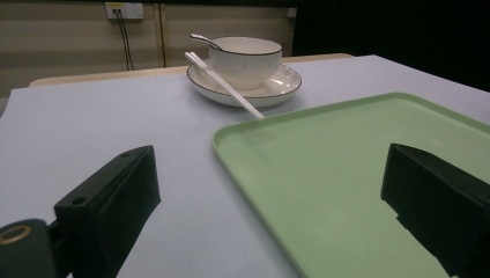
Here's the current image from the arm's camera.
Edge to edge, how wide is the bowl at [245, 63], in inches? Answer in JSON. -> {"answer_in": 4.0}
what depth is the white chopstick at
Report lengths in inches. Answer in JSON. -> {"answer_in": 13.7}
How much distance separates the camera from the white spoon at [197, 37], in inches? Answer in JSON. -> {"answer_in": 13.7}
